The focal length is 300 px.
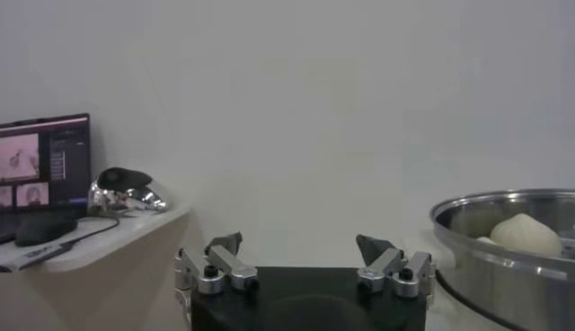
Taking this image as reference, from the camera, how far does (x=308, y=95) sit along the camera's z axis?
27.89 inches

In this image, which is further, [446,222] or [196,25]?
[196,25]

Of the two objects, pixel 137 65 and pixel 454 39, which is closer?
pixel 454 39

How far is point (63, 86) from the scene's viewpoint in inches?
33.09

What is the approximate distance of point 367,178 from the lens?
27.20 inches

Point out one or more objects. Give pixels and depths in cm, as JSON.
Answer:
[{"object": "bun", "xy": [526, 234], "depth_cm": 39.3}]

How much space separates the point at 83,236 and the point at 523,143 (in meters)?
0.910

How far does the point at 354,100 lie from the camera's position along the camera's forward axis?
69.0 centimetres

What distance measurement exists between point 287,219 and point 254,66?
0.384m

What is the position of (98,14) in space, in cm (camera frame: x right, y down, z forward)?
(-52.0, -42.6, 80.6)

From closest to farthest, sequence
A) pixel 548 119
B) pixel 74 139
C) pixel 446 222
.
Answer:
pixel 446 222
pixel 548 119
pixel 74 139

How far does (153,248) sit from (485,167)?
0.849 meters

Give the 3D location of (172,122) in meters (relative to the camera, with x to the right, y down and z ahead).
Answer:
(-0.302, -0.125, 0.779)

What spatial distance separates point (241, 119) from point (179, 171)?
0.715ft

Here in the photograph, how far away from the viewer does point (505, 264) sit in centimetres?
26.0

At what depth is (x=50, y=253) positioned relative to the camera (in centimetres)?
42.8

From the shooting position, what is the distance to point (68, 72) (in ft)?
2.736

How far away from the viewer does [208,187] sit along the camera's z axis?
0.767 meters
